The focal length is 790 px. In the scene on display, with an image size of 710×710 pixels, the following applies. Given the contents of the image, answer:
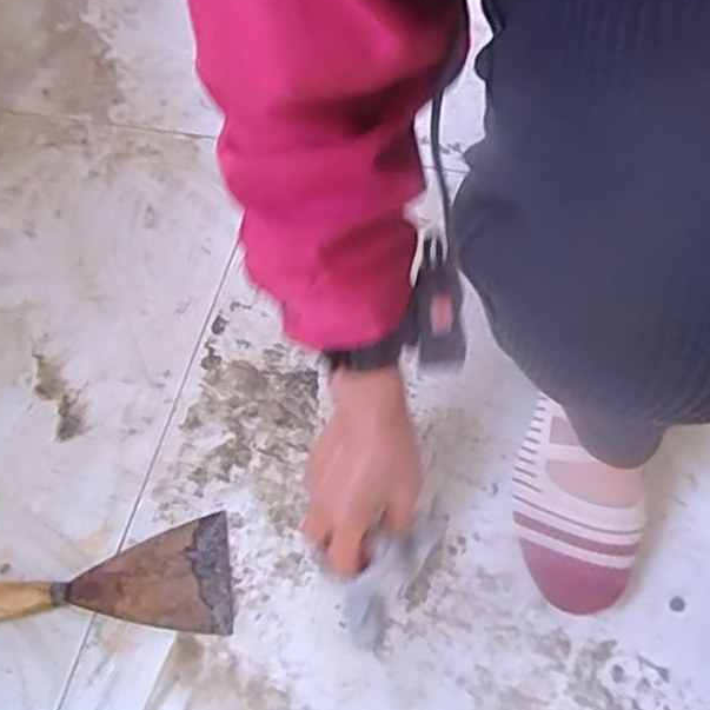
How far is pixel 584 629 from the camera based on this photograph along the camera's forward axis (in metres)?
0.538

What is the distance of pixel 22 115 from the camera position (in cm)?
80.3

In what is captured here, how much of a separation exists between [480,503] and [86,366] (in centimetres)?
34.5

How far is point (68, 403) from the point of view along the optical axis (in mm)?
650

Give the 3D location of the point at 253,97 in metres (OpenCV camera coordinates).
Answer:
(-0.043, -0.110, 0.340)

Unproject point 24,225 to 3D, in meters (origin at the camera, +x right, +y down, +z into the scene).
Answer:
(-0.312, -0.122, 0.743)

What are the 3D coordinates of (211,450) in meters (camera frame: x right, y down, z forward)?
(-0.115, 0.077, 0.627)

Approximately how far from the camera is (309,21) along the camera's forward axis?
28.9 cm

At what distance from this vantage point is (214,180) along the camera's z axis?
0.733 metres

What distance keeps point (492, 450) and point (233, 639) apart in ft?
0.772

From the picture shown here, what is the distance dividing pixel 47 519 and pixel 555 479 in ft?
1.264

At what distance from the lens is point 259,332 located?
668 millimetres

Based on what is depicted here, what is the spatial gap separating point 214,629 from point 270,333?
0.800ft

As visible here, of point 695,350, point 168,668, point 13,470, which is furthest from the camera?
point 13,470

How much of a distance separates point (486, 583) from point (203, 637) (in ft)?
0.676

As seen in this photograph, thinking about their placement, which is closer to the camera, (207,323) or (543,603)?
(543,603)

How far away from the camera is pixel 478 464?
0.595 m

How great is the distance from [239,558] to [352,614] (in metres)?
0.093

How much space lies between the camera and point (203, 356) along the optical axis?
0.665 metres

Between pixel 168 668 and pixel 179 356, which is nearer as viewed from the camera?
pixel 168 668

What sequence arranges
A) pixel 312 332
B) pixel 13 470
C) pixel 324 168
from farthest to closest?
pixel 13 470, pixel 312 332, pixel 324 168

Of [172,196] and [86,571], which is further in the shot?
[172,196]

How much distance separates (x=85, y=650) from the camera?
55.5cm
